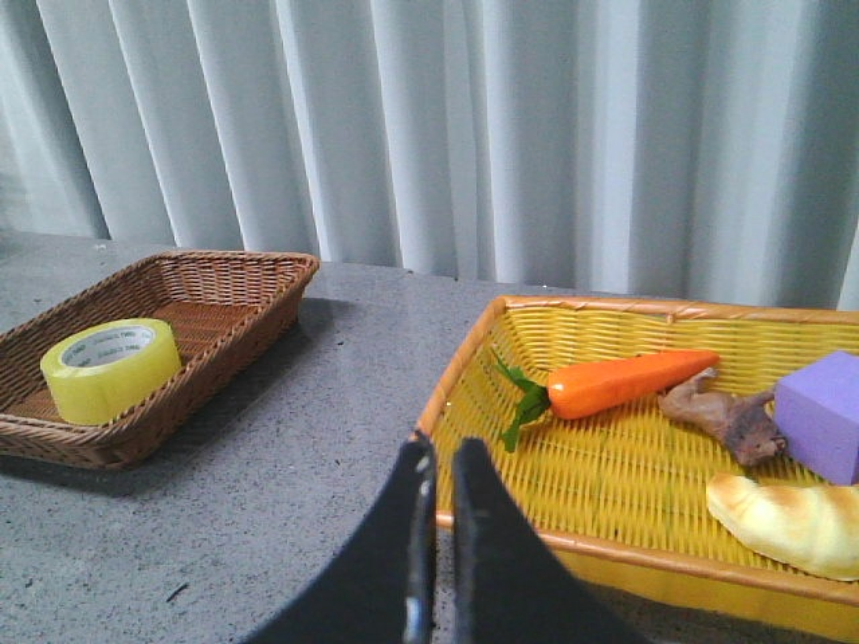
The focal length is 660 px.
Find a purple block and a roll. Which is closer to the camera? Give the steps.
Purple block: at (820, 413), depth ≈ 41.9 cm
Roll: at (110, 369), depth ≈ 55.5 cm
Compare the depths: 41.9 < 55.5
Closer: purple block
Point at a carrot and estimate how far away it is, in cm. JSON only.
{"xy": [618, 381], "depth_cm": 50.5}
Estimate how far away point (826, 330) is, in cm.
49.9
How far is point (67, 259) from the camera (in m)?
1.028
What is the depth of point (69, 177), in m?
1.070
